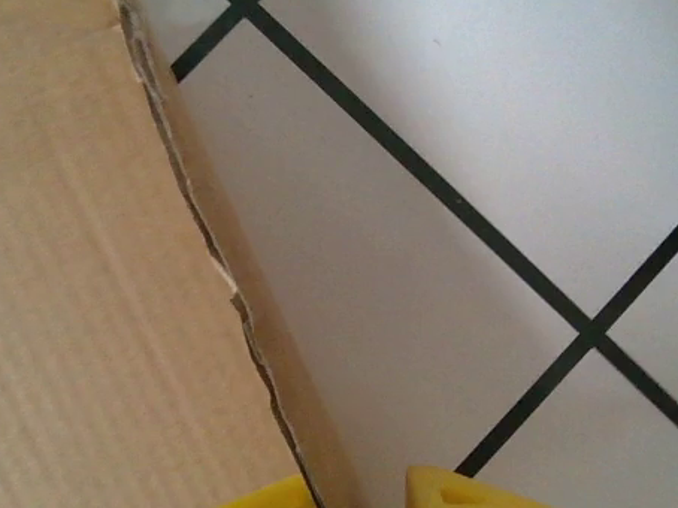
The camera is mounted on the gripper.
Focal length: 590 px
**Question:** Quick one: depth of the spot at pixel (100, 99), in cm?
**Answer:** Roughly 12.3 centimeters

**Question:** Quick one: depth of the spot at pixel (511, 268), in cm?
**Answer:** Roughly 12.1 centimeters

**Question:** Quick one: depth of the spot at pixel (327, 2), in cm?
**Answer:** Roughly 12.5 centimeters

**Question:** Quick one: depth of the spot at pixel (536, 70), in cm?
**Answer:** Roughly 12.4 centimeters

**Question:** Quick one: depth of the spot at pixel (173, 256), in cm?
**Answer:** Roughly 12.1 centimeters

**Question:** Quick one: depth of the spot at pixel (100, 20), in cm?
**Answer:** Roughly 12.4 centimeters

